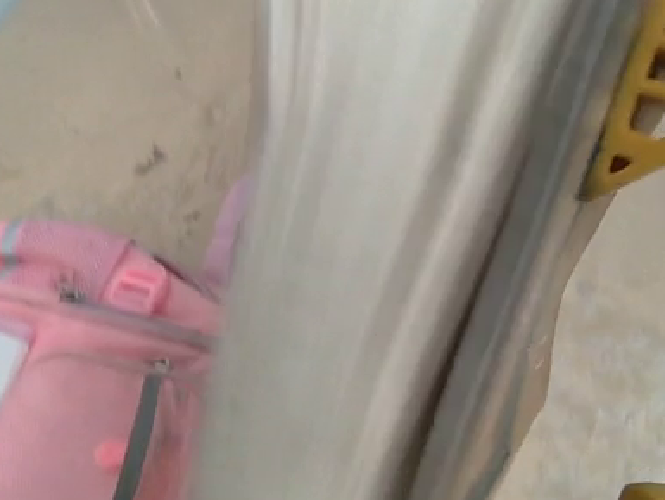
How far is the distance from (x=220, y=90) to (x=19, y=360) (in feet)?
0.943

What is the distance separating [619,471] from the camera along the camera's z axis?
13.54 inches

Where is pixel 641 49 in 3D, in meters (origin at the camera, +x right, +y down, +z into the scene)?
(0.071, -0.046, 0.163)

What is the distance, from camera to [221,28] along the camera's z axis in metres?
0.614

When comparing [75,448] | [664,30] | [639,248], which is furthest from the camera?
[639,248]

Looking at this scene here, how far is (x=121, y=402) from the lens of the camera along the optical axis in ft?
1.129

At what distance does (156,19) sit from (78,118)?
0.134 metres

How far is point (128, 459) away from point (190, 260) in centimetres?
18.4

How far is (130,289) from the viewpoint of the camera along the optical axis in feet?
1.353

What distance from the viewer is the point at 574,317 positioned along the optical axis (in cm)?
39.5

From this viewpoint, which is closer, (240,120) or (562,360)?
(562,360)

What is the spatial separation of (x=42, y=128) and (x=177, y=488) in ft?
1.301

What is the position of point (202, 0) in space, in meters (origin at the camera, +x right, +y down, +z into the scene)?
(-0.125, -0.238, 0.645)

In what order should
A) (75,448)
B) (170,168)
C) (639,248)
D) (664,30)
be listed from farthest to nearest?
(170,168) → (639,248) → (75,448) → (664,30)

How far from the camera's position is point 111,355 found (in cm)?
36.8

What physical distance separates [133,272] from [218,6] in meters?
0.325

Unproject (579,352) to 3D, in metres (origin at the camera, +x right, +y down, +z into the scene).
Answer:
(0.136, 0.057, 0.383)

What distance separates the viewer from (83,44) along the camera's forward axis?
643 mm

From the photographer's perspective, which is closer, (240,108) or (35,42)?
(240,108)

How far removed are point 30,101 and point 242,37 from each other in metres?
0.208

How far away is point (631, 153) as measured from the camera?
0.175m

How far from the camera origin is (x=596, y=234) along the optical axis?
0.424 m

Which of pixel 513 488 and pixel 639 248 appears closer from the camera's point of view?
pixel 513 488
